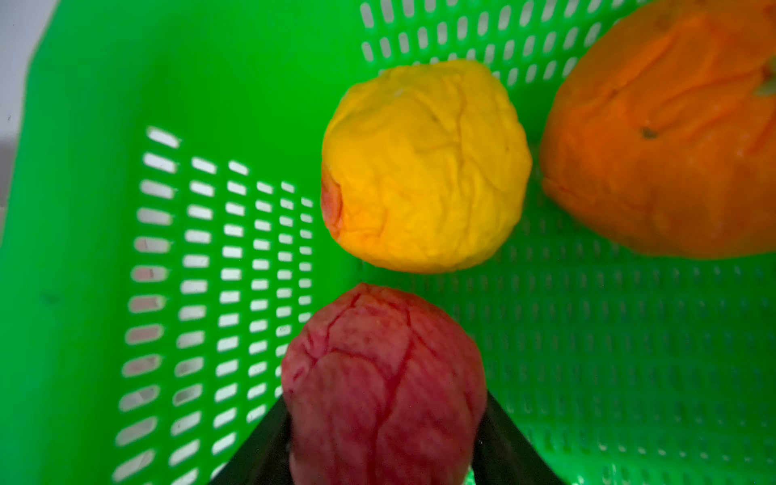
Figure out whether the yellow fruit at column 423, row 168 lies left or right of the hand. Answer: right
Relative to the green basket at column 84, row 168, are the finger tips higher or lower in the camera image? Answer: lower
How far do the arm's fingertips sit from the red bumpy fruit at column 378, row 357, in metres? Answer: 0.031 m
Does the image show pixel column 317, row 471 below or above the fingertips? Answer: below
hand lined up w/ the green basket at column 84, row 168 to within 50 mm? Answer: nope
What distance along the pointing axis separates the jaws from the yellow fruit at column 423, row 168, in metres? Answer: 0.007 m
